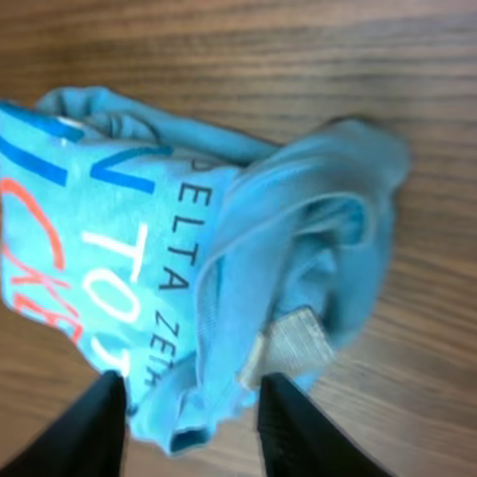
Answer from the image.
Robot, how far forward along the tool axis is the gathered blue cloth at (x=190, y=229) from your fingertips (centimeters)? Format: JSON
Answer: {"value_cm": 10.8}
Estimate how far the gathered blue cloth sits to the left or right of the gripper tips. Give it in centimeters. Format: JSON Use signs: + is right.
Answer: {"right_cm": -0.1}
